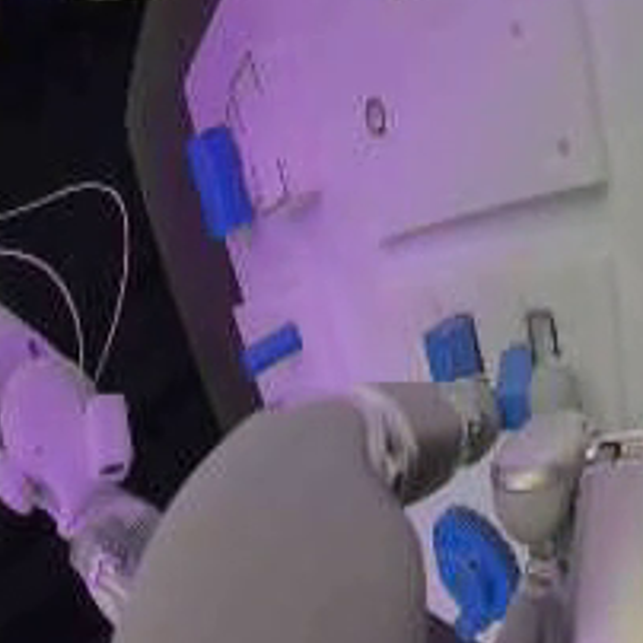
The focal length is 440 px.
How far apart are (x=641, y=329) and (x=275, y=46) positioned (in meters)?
0.200

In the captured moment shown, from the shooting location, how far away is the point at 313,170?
22.6cm

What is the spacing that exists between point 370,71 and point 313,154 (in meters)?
0.061

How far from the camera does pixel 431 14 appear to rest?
135mm

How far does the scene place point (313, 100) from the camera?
0.208 m

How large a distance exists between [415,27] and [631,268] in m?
0.098

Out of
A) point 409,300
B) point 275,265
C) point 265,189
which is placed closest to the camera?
point 409,300

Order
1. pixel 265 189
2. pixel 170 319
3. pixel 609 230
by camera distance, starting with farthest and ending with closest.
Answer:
pixel 170 319 → pixel 265 189 → pixel 609 230

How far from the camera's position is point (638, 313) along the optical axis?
10.4cm

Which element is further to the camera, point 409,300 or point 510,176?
point 409,300

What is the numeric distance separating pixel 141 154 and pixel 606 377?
2.059ft

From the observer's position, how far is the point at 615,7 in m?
0.089

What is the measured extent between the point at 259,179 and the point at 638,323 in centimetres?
20.4

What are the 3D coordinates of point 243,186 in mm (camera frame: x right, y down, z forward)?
(-54, -73, 297)

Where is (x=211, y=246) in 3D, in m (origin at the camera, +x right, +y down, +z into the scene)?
(-0.109, -0.060, 0.433)

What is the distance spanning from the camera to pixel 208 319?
20.92 inches

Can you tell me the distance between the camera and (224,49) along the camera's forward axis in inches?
11.13

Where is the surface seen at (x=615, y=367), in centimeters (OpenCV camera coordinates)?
(8.9, 0.8, 11.1)

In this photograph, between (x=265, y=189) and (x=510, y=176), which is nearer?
(x=510, y=176)

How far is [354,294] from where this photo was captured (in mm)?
231

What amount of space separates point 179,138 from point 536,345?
0.401 m

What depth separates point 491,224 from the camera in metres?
0.145

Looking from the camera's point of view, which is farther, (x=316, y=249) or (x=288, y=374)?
(x=288, y=374)
